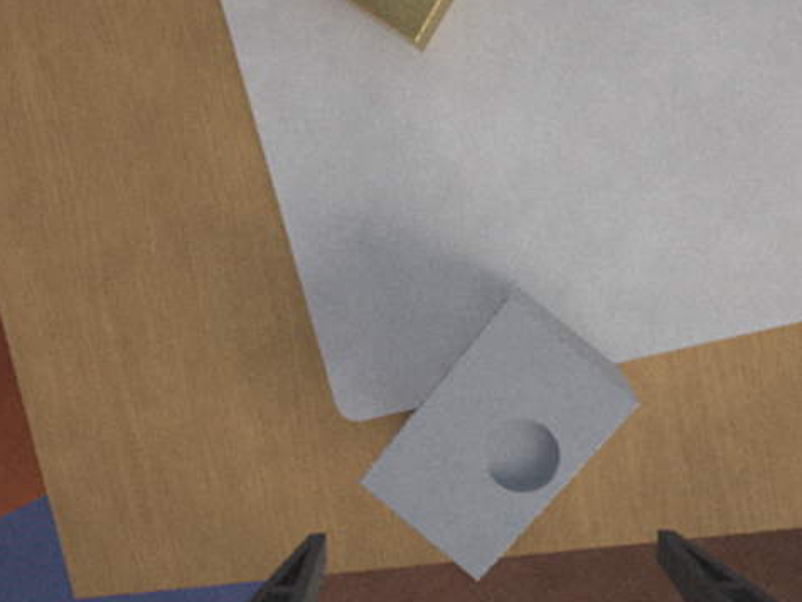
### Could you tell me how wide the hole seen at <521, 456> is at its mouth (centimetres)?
3.0 cm

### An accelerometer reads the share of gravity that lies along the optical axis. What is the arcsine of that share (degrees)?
77°

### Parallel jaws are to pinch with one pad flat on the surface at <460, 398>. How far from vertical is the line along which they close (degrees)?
0°

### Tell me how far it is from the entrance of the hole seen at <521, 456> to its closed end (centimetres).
0.8 cm

